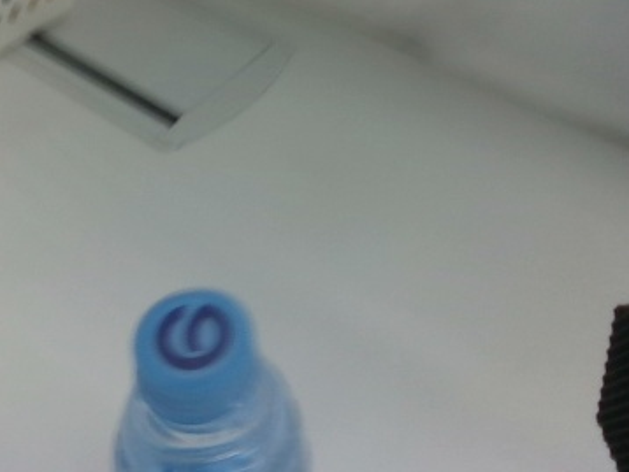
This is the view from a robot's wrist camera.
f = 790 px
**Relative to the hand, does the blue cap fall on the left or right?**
left

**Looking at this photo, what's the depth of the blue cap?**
23.6 cm

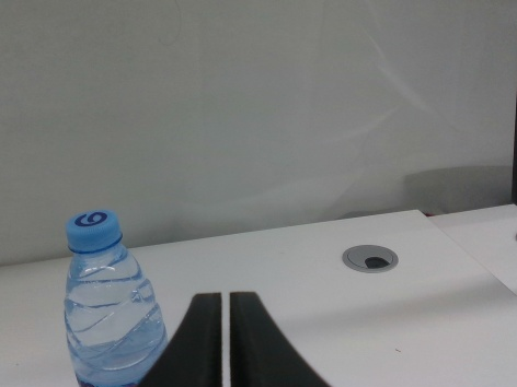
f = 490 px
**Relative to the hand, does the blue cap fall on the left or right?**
left

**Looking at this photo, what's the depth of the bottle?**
28.8 cm

